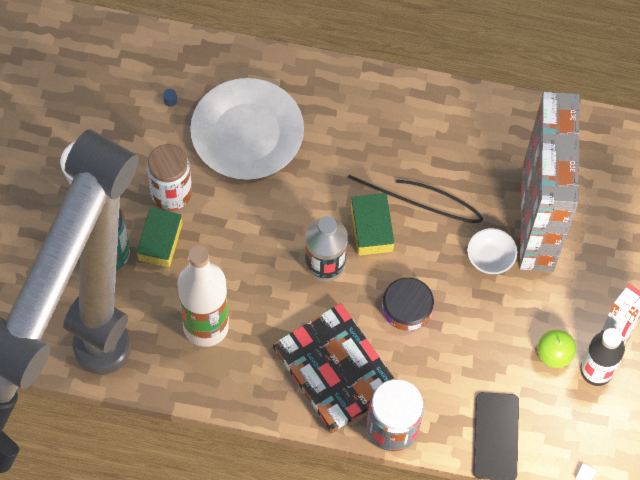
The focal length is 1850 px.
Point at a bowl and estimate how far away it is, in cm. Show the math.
Location: (492, 251)
Endpoints: (468, 251), (516, 251)
Size in the image = 516 − 468 = 48 px
Physical size ≈ 8.1 cm
Depth = focal length × physical size ÷ size in the image = 1850 × 8.1 ÷ 48 = 312.2 cm
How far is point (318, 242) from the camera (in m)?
3.013
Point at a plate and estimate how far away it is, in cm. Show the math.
Location: (247, 128)
Endpoints: (190, 128), (303, 128)
Size in the image = 303 − 190 = 113 px
Physical size ≈ 19.6 cm
Depth = focal length × physical size ÷ size in the image = 1850 × 19.6 ÷ 113 = 320.9 cm
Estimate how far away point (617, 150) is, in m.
3.235
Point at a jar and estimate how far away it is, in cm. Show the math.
Location: (169, 177)
Endpoints: (149, 179), (190, 174)
Size in the image = √((190 − 149)² + (179 − 174)²) = 41 px
Physical size ≈ 6.8 cm
Depth = focal length × physical size ÷ size in the image = 1850 × 6.8 ÷ 41 = 306.8 cm
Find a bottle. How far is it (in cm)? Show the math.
Location: (326, 249)
Endpoints: (305, 247), (346, 250)
Size in the image = √((346 − 305)² + (250 − 247)²) = 41 px
Physical size ≈ 6.9 cm
Depth = focal length × physical size ÷ size in the image = 1850 × 6.9 ÷ 41 = 311.3 cm
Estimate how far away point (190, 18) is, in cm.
418.0
